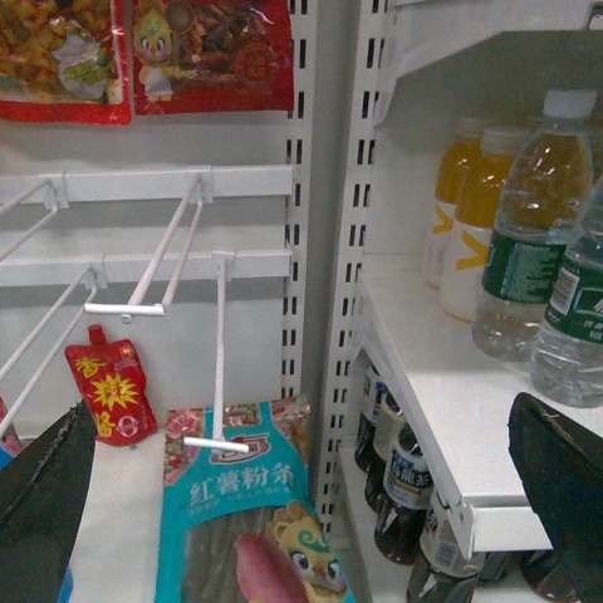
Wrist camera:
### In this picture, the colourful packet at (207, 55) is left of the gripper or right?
left

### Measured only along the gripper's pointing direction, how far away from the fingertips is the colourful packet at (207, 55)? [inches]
16.6 in

